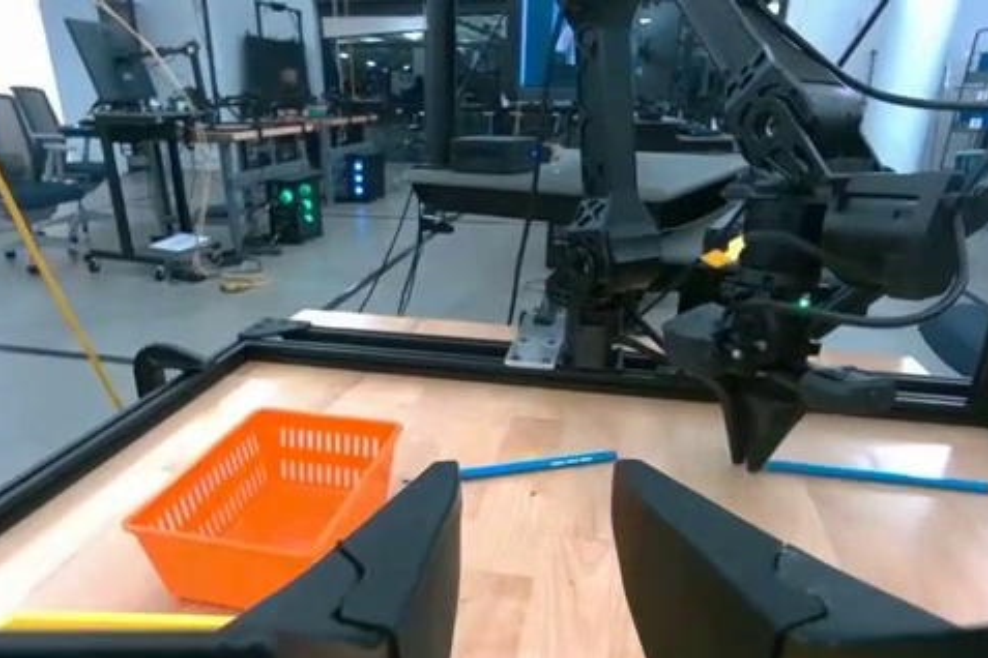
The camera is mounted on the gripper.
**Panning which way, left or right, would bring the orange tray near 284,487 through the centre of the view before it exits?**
left

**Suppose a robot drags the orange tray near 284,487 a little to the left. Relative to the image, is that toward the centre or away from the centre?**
away from the centre

